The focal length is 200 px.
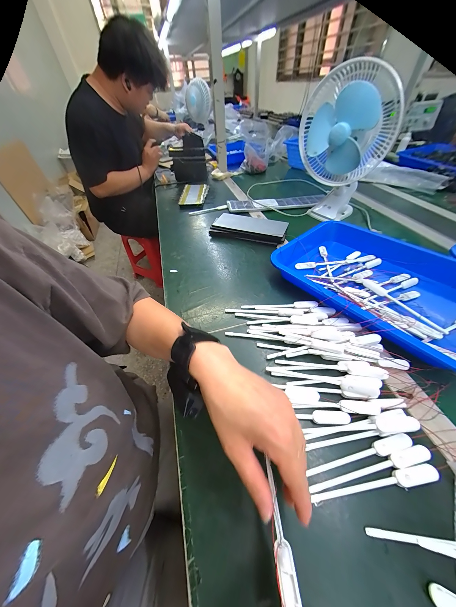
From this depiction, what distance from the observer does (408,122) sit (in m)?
1.078

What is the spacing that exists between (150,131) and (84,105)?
0.457 metres

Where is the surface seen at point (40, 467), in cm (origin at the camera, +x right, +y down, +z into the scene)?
(-15.1, 13.3, 16.1)

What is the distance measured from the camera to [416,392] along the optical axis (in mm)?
274

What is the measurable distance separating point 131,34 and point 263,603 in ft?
4.740

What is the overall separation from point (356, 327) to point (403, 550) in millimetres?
244

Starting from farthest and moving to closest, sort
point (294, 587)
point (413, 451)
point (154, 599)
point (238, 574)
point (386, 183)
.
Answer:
point (386, 183), point (154, 599), point (413, 451), point (238, 574), point (294, 587)

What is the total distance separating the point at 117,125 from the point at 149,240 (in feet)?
1.756

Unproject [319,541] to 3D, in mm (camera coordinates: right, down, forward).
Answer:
(89, 230, 194)

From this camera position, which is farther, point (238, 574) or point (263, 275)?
point (263, 275)

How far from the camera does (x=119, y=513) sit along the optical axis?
239 mm

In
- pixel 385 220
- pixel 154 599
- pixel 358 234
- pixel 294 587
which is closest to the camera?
pixel 294 587

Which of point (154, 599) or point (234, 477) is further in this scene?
point (154, 599)

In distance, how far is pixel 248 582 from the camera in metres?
0.181

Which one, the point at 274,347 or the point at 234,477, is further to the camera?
the point at 274,347

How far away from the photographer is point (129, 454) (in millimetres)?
263

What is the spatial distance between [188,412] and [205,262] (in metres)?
0.355

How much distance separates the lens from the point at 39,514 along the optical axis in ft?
0.509

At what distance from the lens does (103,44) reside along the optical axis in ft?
2.534

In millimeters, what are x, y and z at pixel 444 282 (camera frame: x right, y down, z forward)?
(436, -42, 405)

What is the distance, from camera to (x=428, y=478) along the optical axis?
0.703 ft

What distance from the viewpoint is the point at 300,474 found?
163 millimetres

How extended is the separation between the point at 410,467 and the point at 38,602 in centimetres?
35.3
